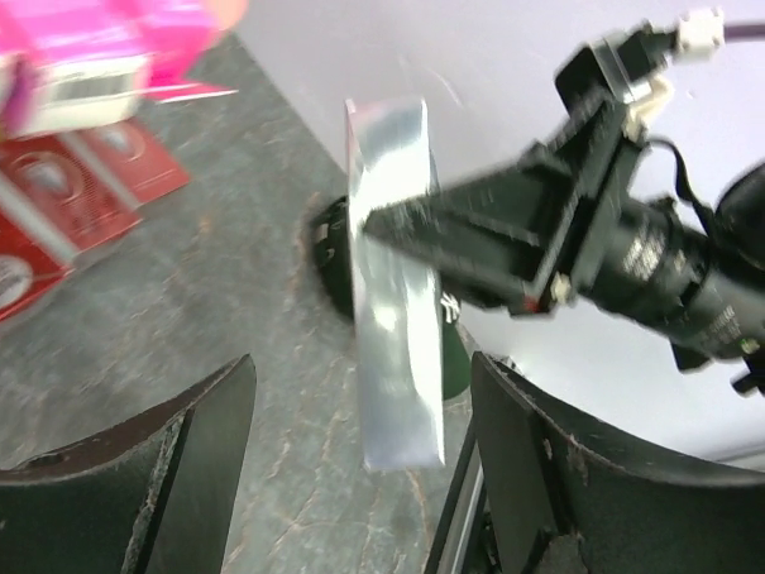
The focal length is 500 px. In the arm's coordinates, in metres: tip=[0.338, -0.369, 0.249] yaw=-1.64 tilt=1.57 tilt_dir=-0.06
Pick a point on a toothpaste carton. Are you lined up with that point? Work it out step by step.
Toothpaste carton: pixel (84, 66)
Spot straight below the gripper: (94, 531)
Error right in the picture ~ -0.100 m
Error up in the picture ~ 0.058 m
Picture right, in the arm's axes = (cos(yaw), sin(yaw)) = (cos(-1.64), sin(-1.64)) = (-0.069, -0.998)
Picture up, in the arm's axes = (-sin(yaw), cos(yaw)) = (0.998, -0.069)
Move = error right * picture right + error up * picture up = -0.100 * (-0.069, -0.998) + 0.058 * (0.998, -0.069) = (0.065, 0.096) m
Target = tip + move = (0.338, -0.369) + (0.065, 0.096) = (0.403, -0.273) m
Length of the move = sqrt(0.065**2 + 0.096**2) = 0.116 m
Lined up (within 0.02 m)? 0.116 >= 0.02, so no
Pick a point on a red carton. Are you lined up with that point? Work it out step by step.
Red carton: pixel (137, 158)
Spot straight below the gripper: (94, 531)
Error right in the picture ~ -0.071 m, after correcting for the viewing angle (in raw pixels, the point is right of the landing spot)
Error up in the picture ~ 0.212 m
Picture right, in the arm's axes = (cos(yaw), sin(yaw)) = (cos(-1.64), sin(-1.64)) = (-0.069, -0.998)
Picture up, in the arm's axes = (-sin(yaw), cos(yaw)) = (0.998, -0.069)
Move = error right * picture right + error up * picture up = -0.071 * (-0.069, -0.998) + 0.212 * (0.998, -0.069) = (0.216, 0.056) m
Target = tip + move = (0.338, -0.369) + (0.216, 0.056) = (0.554, -0.313) m
Length of the move = sqrt(0.216**2 + 0.056**2) = 0.223 m
Lined up (within 0.02 m)? 0.223 >= 0.02, so no
